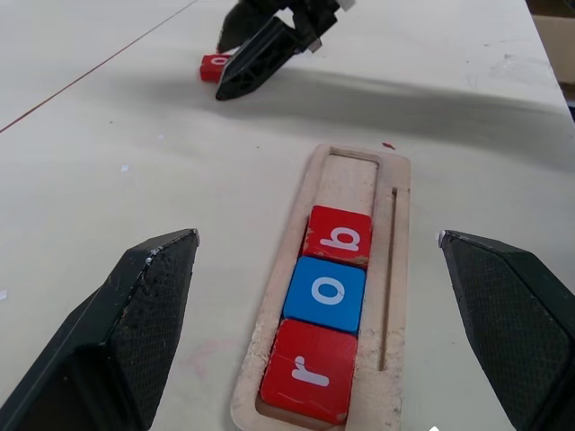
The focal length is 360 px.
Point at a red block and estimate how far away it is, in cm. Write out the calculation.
Pixel: (308, 374)
Edges: (300, 413), (323, 328)
Size in pixels = √((323 - 300)² + (413 - 328)²) = 88 px
True size ≈ 3.1 cm
Depth = focal length × true size / size in pixels = 360 × 3.1 / 88 = 12.7 cm
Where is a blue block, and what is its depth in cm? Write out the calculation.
Pixel: (324, 296)
Edges: (290, 285), (361, 302)
Size in pixels = √((361 - 290)² + (302 - 285)²) = 73 px
True size ≈ 3.0 cm
Depth = focal length × true size / size in pixels = 360 × 3.0 / 73 = 14.8 cm
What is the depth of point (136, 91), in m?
0.265
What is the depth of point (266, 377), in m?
0.125
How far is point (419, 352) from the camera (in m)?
0.142
